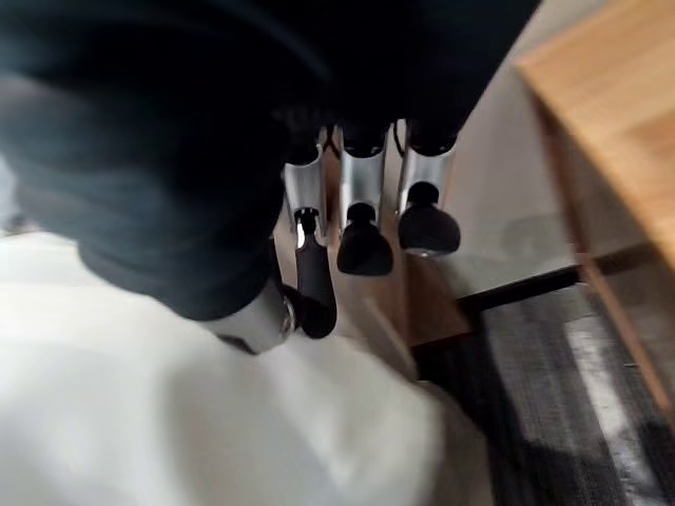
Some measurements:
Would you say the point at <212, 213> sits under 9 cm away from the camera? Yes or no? Yes
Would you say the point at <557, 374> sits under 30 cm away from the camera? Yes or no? No
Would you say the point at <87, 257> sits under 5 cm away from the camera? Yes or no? No
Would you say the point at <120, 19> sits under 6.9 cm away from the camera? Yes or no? Yes
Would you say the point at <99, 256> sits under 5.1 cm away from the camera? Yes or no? No
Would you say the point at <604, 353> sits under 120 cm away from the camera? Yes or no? Yes
